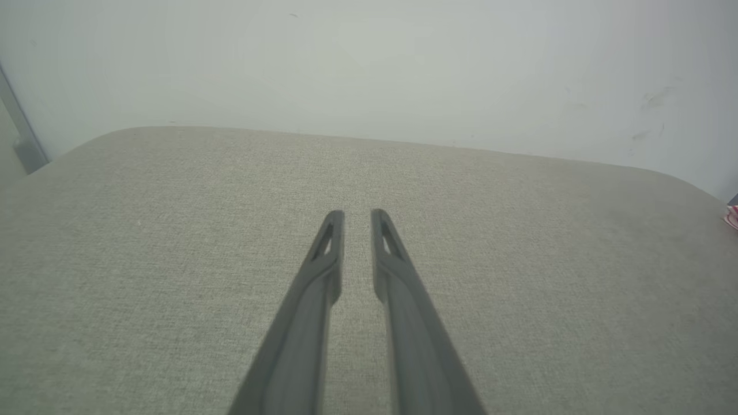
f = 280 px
If you measured from the camera, would point (504,41) or point (470,241) be closer?
Point (470,241).
If you measured from the camera, would point (435,106) or point (134,270) be closer?
Point (134,270).
If you measured from the camera, would point (404,84) or point (364,166) be closer?
Point (364,166).
Depth of point (71,65) from the viewer? Measure in mm.
~555 mm.
